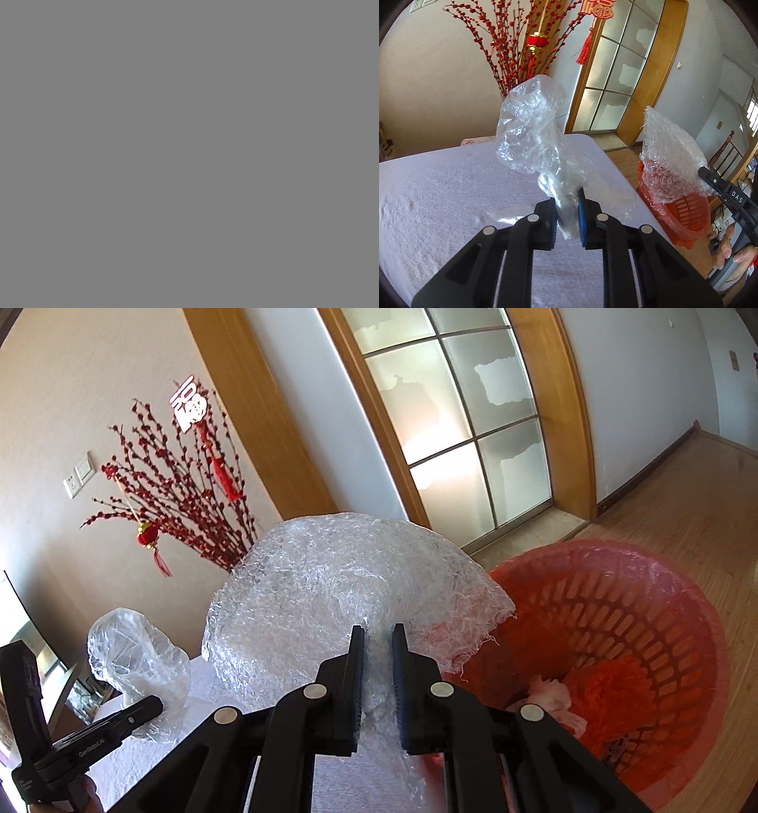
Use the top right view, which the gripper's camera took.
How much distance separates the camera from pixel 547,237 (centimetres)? around 6.7 centimetres
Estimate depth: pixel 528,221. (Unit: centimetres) around 7.4 centimetres
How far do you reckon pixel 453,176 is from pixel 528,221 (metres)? around 0.222 metres
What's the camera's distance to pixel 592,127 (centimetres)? around 164.4 centimetres
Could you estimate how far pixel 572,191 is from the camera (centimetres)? around 11.0 centimetres
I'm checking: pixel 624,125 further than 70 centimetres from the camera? yes
